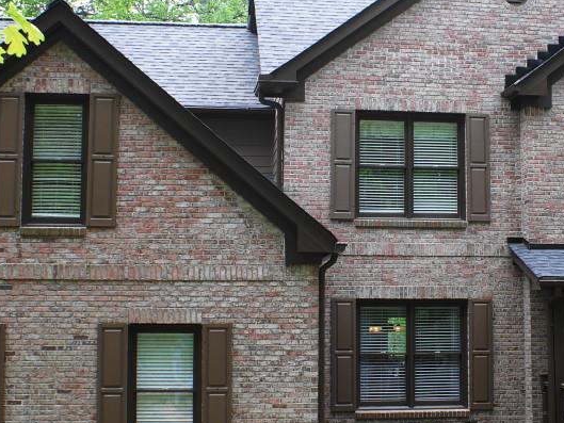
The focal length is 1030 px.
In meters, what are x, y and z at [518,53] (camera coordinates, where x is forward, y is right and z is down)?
(16.62, 3.89, -2.60)

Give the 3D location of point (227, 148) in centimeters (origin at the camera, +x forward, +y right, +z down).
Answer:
(1324, -68, -80)

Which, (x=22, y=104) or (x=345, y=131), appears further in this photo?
(x=345, y=131)

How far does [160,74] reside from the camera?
18.0m

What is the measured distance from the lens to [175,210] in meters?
13.4

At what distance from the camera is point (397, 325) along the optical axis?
627 inches

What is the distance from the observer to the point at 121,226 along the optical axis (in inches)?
528

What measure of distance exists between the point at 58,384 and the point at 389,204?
5.84m

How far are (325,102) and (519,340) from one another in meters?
4.82

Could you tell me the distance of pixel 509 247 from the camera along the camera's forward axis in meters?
15.9

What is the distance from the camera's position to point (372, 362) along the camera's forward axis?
15.8 m

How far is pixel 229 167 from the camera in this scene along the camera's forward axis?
13281 millimetres

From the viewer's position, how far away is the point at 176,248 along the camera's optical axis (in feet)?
43.9

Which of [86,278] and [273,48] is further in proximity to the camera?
[273,48]

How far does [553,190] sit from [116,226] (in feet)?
22.6

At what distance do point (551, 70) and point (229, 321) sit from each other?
657 cm

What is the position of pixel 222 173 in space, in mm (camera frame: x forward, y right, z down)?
(13369, -756, -494)

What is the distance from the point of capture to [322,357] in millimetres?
15029

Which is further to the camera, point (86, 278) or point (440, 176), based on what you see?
point (440, 176)

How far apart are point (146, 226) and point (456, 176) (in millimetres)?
5389

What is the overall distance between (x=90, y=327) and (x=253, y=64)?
23.2 ft
